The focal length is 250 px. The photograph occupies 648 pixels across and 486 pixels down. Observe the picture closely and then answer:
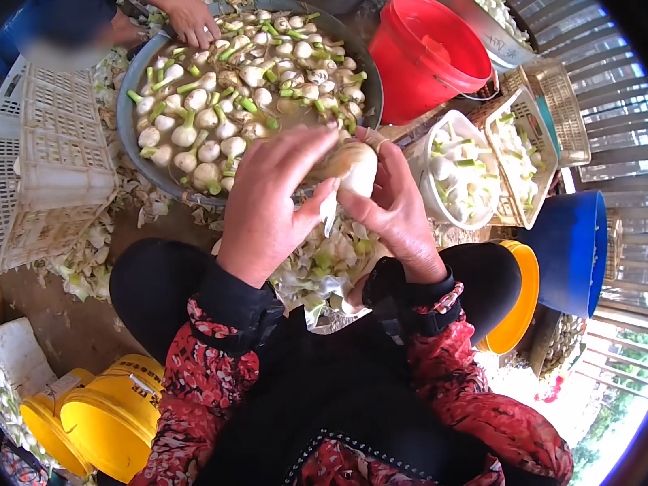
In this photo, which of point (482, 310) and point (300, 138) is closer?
point (300, 138)

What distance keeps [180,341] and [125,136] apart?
0.45 metres

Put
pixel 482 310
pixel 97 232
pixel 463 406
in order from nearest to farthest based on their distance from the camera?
1. pixel 463 406
2. pixel 482 310
3. pixel 97 232

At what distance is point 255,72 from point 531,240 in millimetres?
1172

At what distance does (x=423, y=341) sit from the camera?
27.6 cm

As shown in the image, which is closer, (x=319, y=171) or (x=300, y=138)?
(x=300, y=138)

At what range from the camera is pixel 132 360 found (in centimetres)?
49.6

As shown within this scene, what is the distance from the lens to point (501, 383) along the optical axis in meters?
0.97

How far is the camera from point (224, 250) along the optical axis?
0.21 meters

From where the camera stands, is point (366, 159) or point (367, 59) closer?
point (366, 159)

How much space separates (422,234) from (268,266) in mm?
157

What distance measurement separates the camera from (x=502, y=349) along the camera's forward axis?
51.1 cm

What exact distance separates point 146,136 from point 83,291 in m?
0.49

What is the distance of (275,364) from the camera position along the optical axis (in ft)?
1.10

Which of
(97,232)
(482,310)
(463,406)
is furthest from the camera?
(97,232)

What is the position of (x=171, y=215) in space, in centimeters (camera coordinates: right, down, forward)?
(-40.5, -7.6, 57.2)

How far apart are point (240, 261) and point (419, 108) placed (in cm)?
65.4

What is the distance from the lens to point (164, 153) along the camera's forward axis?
16.39 inches

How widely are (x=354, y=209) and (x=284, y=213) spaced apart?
0.07 m

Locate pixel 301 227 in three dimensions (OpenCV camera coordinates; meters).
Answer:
(-0.019, -0.014, 0.216)

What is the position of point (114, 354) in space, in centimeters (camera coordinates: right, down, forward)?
(-67.2, 36.5, 53.0)

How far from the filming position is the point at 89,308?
47.9cm

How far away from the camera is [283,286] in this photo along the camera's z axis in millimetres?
610
